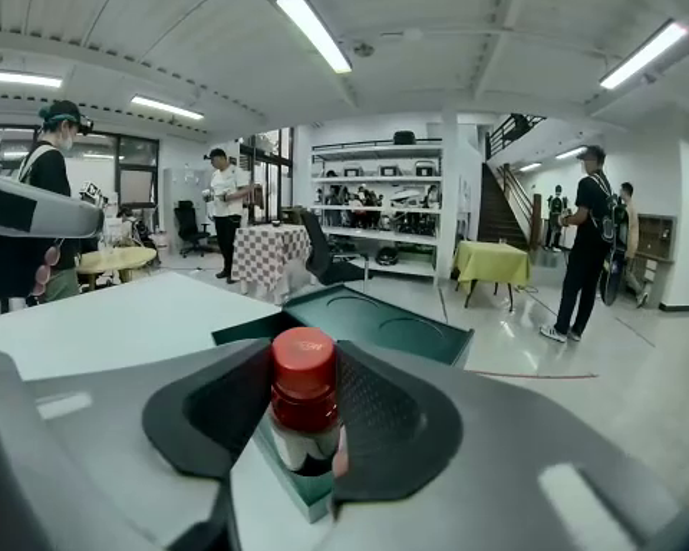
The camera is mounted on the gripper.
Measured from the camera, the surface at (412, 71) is 7 feet away.
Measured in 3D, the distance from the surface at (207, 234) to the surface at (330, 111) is 11 feet.
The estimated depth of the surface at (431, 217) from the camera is 12 feet.
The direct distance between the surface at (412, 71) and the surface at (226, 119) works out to 12 feet.
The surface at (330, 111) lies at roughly 10 feet from the camera.
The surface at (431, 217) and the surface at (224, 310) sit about 12 feet from each other.
